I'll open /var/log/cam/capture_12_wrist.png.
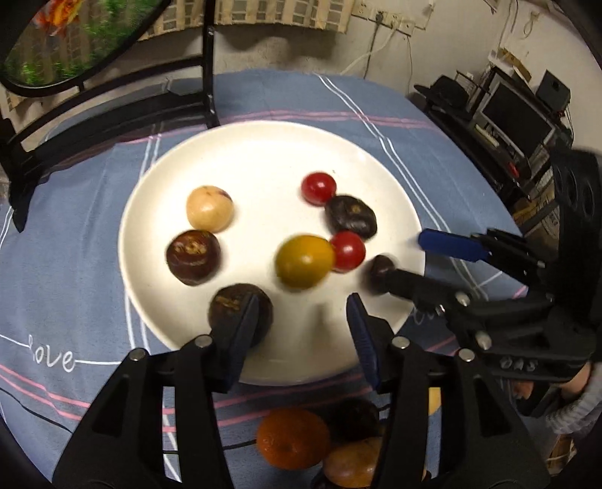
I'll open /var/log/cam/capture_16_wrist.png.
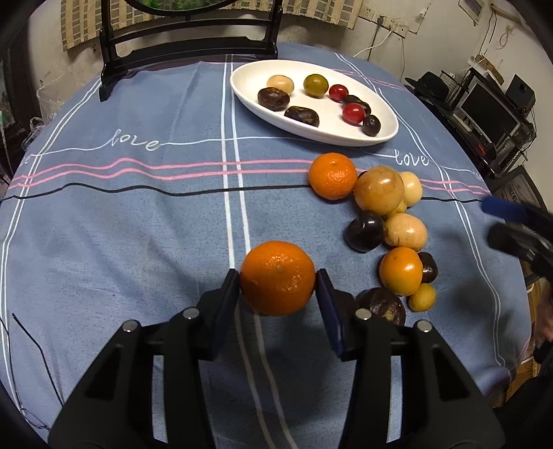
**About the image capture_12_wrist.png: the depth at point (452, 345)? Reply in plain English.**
The distance from the camera to point (452, 345) is 0.162 m.

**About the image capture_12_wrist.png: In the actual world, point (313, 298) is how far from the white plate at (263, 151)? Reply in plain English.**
Straight-line distance, point (313, 298) to the white plate at (263, 151): 0.163 m.

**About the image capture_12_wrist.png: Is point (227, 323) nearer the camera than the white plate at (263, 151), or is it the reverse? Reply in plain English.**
Of point (227, 323) and the white plate at (263, 151), the lower depth value goes to point (227, 323).

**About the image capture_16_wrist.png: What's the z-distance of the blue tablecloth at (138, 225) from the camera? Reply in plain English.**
The distance between the lens and the blue tablecloth at (138, 225) is 0.147 m.

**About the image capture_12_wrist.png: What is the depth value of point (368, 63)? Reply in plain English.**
The camera sees point (368, 63) at a depth of 0.788 m.

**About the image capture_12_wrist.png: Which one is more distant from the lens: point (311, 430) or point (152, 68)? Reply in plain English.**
Comparing how far point (311, 430) and point (152, 68) are from the camera, the farther is point (152, 68).

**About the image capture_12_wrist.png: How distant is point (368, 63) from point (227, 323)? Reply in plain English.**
Measured in 3D, the distance from point (227, 323) to point (368, 63) is 1.133 m.

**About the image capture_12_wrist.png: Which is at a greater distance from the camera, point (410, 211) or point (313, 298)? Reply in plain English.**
Comparing point (410, 211) with point (313, 298), the object at greater depth is point (410, 211).

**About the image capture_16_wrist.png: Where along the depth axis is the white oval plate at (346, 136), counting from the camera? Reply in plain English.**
The distance between the lens and the white oval plate at (346, 136) is 0.199 m.

